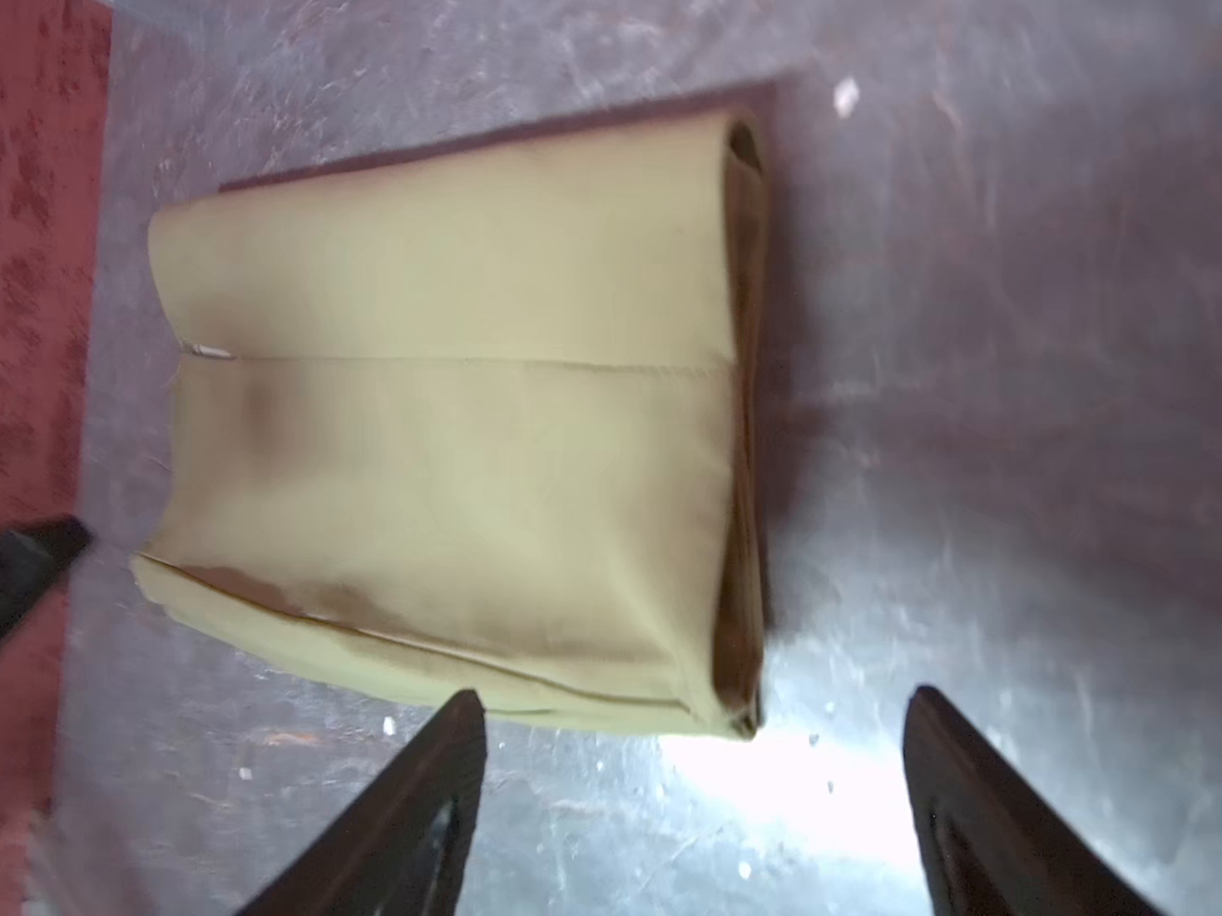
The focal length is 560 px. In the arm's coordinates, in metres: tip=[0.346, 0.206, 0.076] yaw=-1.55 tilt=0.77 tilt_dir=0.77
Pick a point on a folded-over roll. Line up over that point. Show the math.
Folded-over roll: pixel (460, 497)
Going straight down, the gripper lands at: (821, 630)
Gap right in the picture: about -0.115 m
Gap up in the picture: about 0.028 m
Picture right, in the arm's axes = (cos(yaw), sin(yaw)) = (cos(-1.55), sin(-1.55)) = (0.021, -1.000)
Picture up, in the arm's axes = (-sin(yaw), cos(yaw)) = (1.000, 0.021)
Move = gap right * picture right + gap up * picture up = -0.115 * (0.021, -1.000) + 0.028 * (1.000, 0.021) = (0.026, 0.116) m
New position = tip + move = (0.346, 0.206) + (0.026, 0.116) = (0.372, 0.322) m
Distance to move = sqrt(0.026^2 + 0.116^2) = 0.119 m
Lined up before the move (within 0.02 m)? 0.119 >= 0.02, so no
